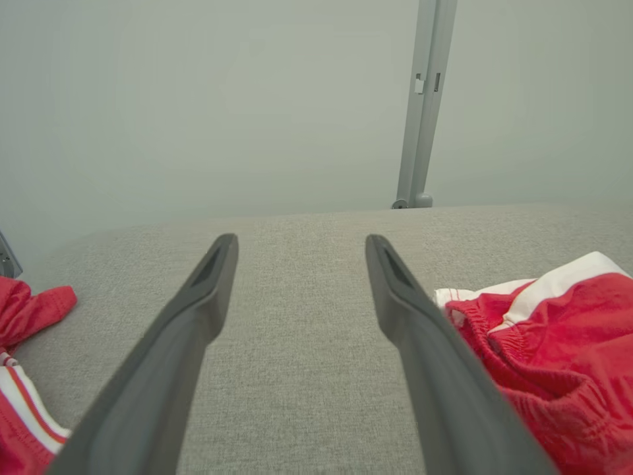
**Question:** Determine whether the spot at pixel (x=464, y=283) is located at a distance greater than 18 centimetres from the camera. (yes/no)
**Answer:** yes

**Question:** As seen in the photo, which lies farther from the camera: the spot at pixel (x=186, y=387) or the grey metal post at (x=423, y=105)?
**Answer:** grey metal post at (x=423, y=105)

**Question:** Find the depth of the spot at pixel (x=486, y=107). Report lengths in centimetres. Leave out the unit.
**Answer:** 66.5

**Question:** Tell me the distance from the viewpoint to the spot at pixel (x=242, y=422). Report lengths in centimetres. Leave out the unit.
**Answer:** 19.4

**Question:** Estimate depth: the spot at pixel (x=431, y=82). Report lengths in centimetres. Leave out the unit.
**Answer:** 63.1

